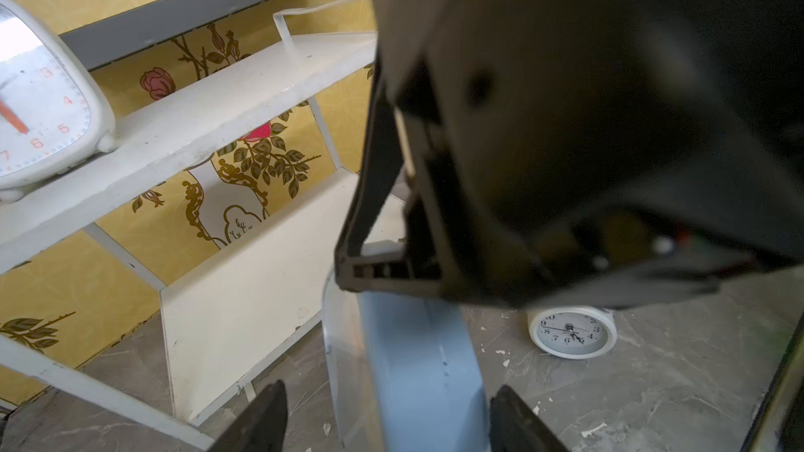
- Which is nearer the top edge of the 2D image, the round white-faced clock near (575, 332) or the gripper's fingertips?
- the round white-faced clock near (575, 332)
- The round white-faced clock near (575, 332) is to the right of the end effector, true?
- yep
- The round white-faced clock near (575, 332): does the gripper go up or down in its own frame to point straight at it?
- down
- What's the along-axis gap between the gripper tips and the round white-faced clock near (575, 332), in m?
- 0.178 m
